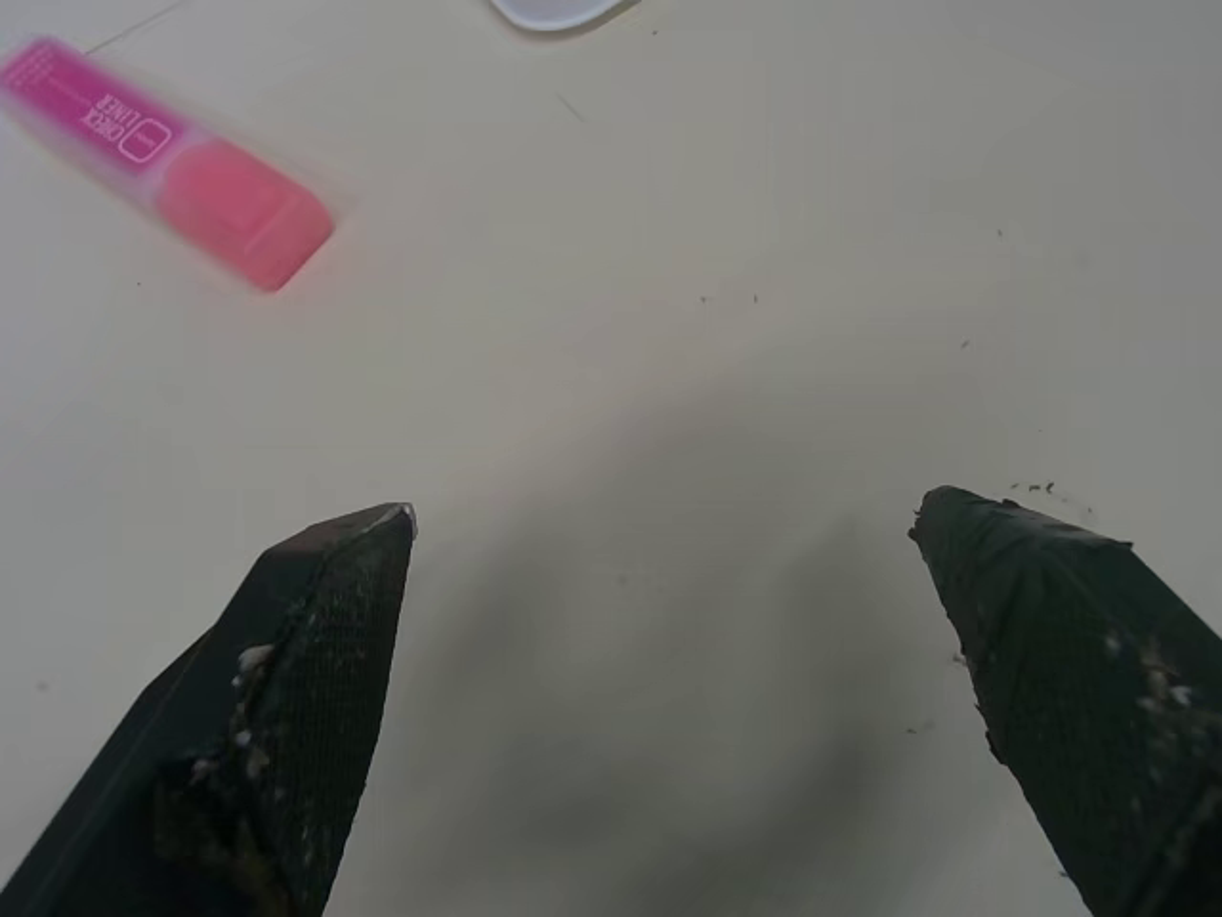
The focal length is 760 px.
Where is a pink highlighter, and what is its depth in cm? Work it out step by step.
Position in the image: (239, 209)
Opposite edges: (132, 199), (186, 118)
Span in pixels = √((186 - 132)² + (199 - 118)²) = 97 px
Physical span ≈ 2.3 cm
Depth = focal length × physical span / span in pixels = 760 × 2.3 / 97 = 18.0 cm
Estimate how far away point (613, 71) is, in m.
0.20
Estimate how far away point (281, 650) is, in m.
0.06
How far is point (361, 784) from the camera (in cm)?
8.1
